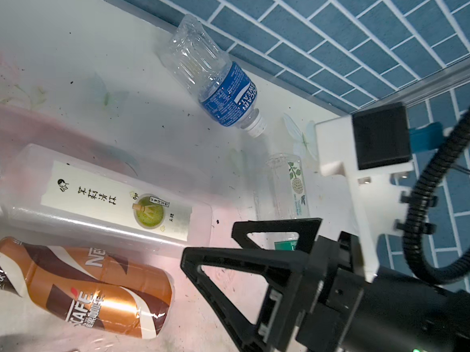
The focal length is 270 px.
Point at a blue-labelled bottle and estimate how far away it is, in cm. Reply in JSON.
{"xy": [214, 79], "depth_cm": 33.8}
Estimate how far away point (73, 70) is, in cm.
28.4
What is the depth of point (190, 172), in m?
0.349
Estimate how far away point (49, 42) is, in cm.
27.5
